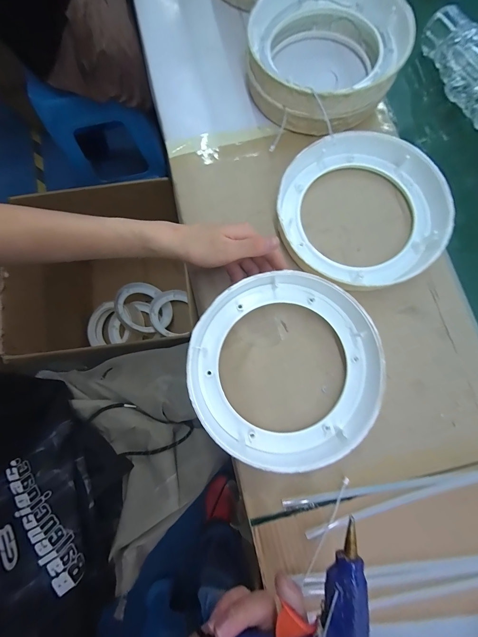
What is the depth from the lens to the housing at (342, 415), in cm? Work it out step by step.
Edges: (285, 269), (285, 473)
Actual size parallel to the image plane: about 23.3 cm
Size in the image = 473 - 269 = 204 px
Focal length: about 270 px
Distance from the camera = focal length * actual size / size in the image = 270 * 23.3 / 204 = 30.8 cm
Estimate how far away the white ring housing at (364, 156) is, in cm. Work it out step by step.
Edges: (276, 210), (455, 210)
Actual size parallel to the image plane: about 23.7 cm
Size in the image = 455 - 276 = 179 px
Distance from the camera = focal length * actual size / size in the image = 270 * 23.7 / 179 = 35.7 cm
